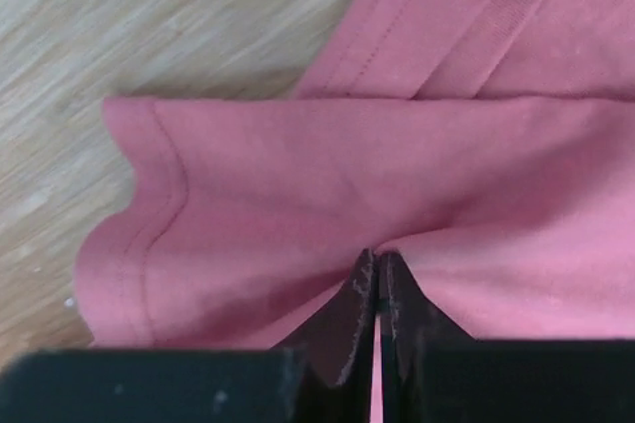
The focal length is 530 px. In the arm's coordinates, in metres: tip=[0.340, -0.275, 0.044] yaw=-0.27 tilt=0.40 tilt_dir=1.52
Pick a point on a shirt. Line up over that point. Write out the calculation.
Shirt: pixel (499, 178)
Where the gripper would land: (386, 233)
Gap right in the image ≈ 0.033 m
Gap up in the image ≈ 0.020 m
Image right, in the arm's axes = (cos(yaw), sin(yaw)) = (cos(-0.27), sin(-0.27)) = (0.964, -0.267)
Image up, in the arm's axes = (-sin(yaw), cos(yaw)) = (0.267, 0.964)
Move = gap right · image right + gap up · image up = 0.033 · (0.964, -0.267) + 0.020 · (0.267, 0.964) = (0.037, 0.010) m
Goal = tip + move = (0.340, -0.275) + (0.037, 0.010) = (0.377, -0.265) m
Distance to move = √(0.037² + 0.010²) = 0.038 m
Lined up already (within 0.02 m)? 0.038 ≥ 0.02, so no
